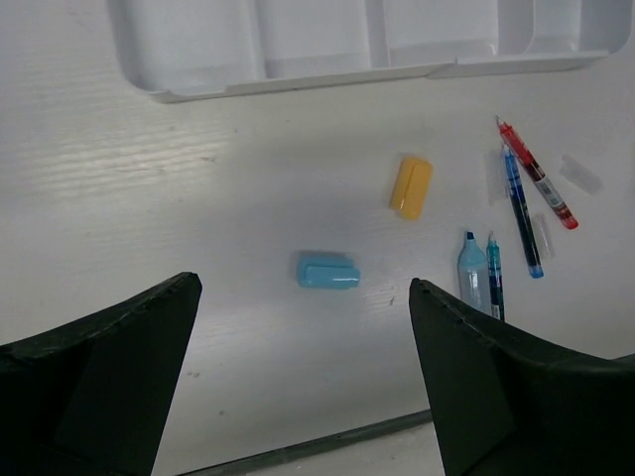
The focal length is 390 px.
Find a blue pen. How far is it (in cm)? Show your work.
Pixel: (517, 195)
Opposite edges: (504, 144), (537, 277)
Size in the image = √((537 − 504)² + (277 − 144)²) = 137 px
Physical size ≈ 11.9 cm
Depth = focal length × physical size / size in the image = 390 × 11.9 / 137 = 33.9 cm
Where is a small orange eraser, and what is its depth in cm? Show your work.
Pixel: (409, 193)
Opposite edges: (402, 218), (419, 159)
Size in the image = √((419 − 402)² + (218 − 159)²) = 61 px
Physical size ≈ 4.5 cm
Depth = focal length × physical size / size in the image = 390 × 4.5 / 61 = 28.8 cm
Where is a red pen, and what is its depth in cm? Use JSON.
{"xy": [543, 183], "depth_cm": 31.7}
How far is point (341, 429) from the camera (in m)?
0.331
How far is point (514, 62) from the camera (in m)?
0.262
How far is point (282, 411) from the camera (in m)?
0.316
